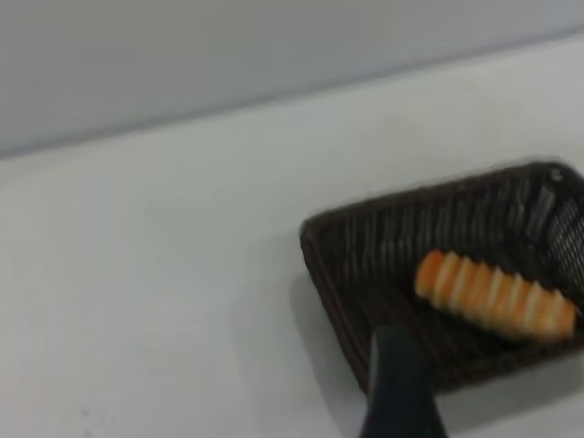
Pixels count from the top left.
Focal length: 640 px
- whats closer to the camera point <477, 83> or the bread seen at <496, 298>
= bread seen at <496, 298>
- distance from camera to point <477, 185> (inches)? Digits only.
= 25.8
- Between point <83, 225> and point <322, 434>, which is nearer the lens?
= point <322, 434>
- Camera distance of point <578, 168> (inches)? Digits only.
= 31.5
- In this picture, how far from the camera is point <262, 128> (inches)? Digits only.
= 33.4
